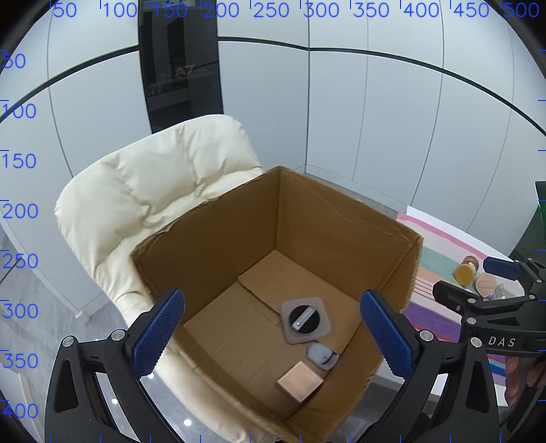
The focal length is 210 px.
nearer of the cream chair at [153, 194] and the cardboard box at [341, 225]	cardboard box
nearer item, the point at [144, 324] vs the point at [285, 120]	point at [144, 324]
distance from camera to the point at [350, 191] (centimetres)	148.2
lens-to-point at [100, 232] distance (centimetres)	28.6
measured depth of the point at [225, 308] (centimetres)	38.7
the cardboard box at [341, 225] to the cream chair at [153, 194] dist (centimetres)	38.5
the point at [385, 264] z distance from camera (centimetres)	31.4
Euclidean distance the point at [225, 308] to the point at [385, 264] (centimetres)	31.0
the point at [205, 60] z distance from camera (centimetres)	67.2
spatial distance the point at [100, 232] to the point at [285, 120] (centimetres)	127.3
